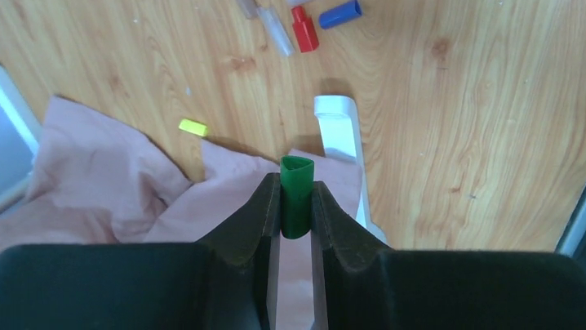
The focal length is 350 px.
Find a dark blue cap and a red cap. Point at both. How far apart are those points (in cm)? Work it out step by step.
Dark blue cap: at (340, 15), depth: about 25.2 cm
Red cap: at (304, 31), depth: about 26.8 cm
Difference in the image plane: about 2.6 cm
Depth difference = 26.8 - 25.2 = 1.6 cm
Total distance = sqrt(difference in the image plane^2 + depth difference^2) = sqrt(2.6^2 + 1.6^2) = 3.1 cm
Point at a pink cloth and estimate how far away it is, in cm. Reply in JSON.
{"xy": [107, 183], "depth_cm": 51.6}
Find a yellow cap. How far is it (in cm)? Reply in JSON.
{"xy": [193, 127], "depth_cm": 38.7}
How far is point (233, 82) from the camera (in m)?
0.338
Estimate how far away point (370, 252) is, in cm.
7.3
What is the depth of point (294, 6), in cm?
26.4
